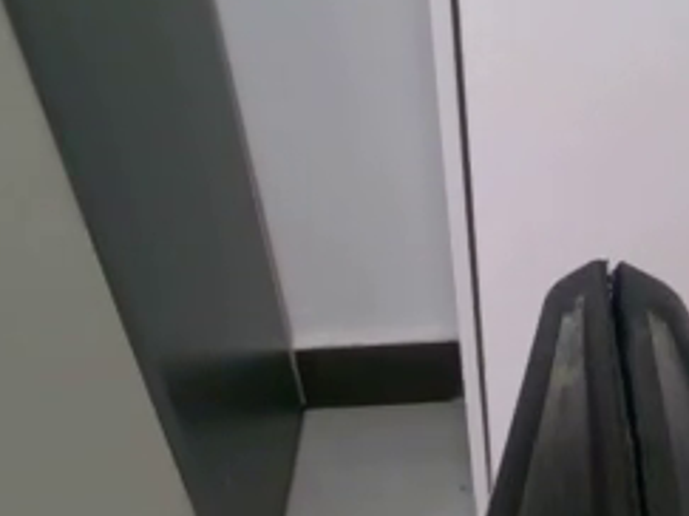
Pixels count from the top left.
From the camera, how far is the surface at 1,287, in cm? Just the number. 52.1
How distant is the surface at 114,18 from the surface at 1,287, in cm? Just the number. 15.1
the surface at 585,222 further from lens than the surface at 174,355 No.
How far off is the surface at 205,32 from whoever took this picture, in cm? Just the number. 66.3
How far off is the surface at 174,355 from the surface at 585,222, in cm? Just the number. 26.0
Tell me how far into the scene the surface at 114,18 sits, measured from the camera. In cm, please. Just the number. 52.1
